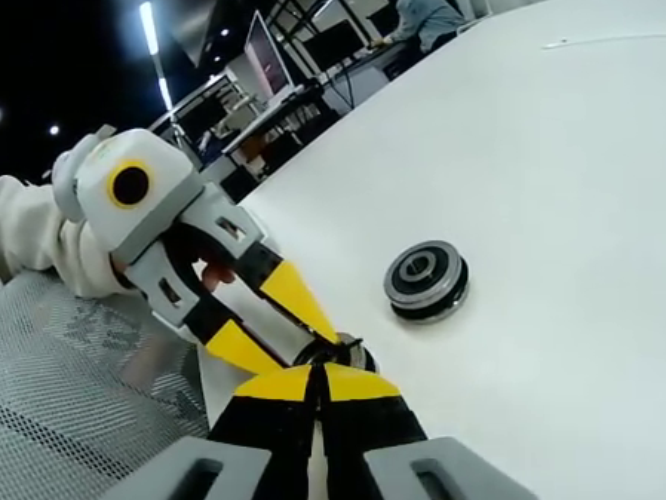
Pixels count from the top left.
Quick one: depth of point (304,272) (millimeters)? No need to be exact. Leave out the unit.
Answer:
253
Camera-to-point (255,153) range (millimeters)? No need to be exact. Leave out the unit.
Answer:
3795
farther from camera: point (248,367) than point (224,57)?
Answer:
No
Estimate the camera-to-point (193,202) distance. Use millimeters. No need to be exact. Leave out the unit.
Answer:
184
